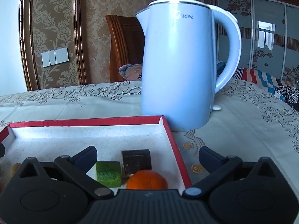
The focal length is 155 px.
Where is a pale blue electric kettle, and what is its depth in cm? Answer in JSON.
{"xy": [177, 65], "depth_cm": 24.2}
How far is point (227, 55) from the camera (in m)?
2.977
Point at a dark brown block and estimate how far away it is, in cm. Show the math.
Location: (136, 162)
Edge pixels: (122, 164), (151, 162)
Apparent span = sqrt((151 - 122)^2 + (164 - 162)^2) = 29 px
True span ≈ 3.1 cm
Distance from the camera = focal length * true span / apparent span = 155 * 3.1 / 29 = 16.6 cm
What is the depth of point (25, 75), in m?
0.661
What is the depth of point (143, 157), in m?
0.168
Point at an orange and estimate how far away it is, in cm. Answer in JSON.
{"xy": [146, 182], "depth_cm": 13.4}
